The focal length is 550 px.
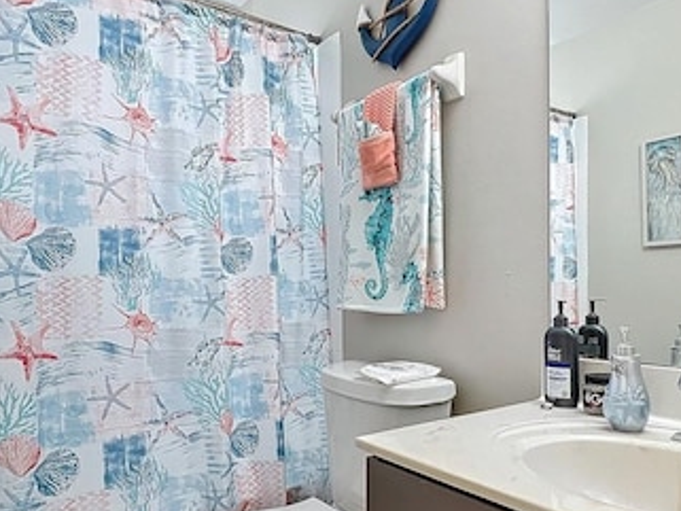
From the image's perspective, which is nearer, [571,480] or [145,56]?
[571,480]

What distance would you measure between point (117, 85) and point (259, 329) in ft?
2.71

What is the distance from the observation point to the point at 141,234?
5.35 ft

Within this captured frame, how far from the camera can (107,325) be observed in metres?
1.56

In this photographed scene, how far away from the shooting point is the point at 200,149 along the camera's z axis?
69.2 inches

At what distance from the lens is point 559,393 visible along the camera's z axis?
1.12 m

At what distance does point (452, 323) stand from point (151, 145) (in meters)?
1.02

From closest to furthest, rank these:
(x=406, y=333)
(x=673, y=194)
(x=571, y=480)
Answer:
(x=571, y=480)
(x=673, y=194)
(x=406, y=333)

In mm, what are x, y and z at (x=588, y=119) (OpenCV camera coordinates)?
(549, -294, 1206)

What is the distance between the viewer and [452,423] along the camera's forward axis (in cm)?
103

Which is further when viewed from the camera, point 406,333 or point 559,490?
point 406,333

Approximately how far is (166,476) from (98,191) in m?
0.84

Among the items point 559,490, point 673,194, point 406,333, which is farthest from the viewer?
point 406,333

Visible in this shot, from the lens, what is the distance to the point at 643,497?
87cm

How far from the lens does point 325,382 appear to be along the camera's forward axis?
1.53 metres

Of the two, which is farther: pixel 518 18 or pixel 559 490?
pixel 518 18

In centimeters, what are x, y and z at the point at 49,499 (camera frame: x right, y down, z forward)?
(-77, 65, 145)

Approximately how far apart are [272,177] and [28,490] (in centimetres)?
114

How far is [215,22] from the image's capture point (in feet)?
5.97

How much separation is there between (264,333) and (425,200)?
27.9 inches

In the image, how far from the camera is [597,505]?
2.08ft

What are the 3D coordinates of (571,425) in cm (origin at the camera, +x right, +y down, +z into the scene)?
(45, 33, 101)

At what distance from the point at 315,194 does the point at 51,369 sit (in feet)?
3.25
